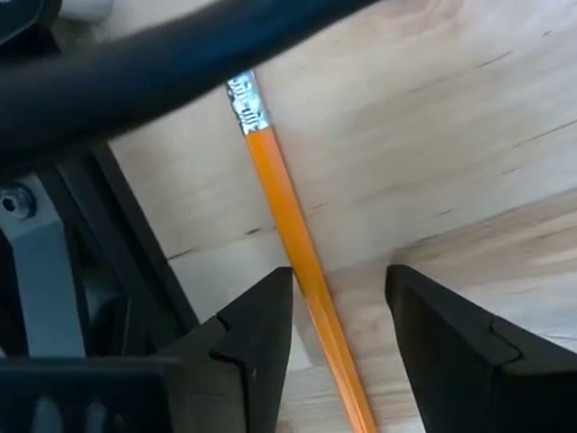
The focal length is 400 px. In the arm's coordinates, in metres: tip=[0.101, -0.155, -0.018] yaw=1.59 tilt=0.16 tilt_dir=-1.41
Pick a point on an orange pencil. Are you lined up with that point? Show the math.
Orange pencil: at (287, 225)
Where the gripper would land: (345, 284)
Gap right in the image ≈ -0.016 m
Gap up in the image ≈ 0.017 m
Image right, in the arm's axes = (cos(yaw), sin(yaw)) = (cos(1.59), sin(1.59)) = (-0.019, 1.000)
Image up, in the arm's axes = (-sin(yaw), cos(yaw)) = (-1.000, -0.019)
Move = gap right × image right + gap up × image up = -0.016 × (-0.019, 1.000) + 0.017 × (-1.000, -0.019) = (-0.017, -0.016) m
Goal = tip + move = (0.101, -0.155) + (-0.017, -0.016) = (0.084, -0.171) m
Length of the move = √((-0.017)² + (-0.016)²) = 0.023 m
Lined up (within 0.02 m)? 0.023 ≥ 0.02, so no
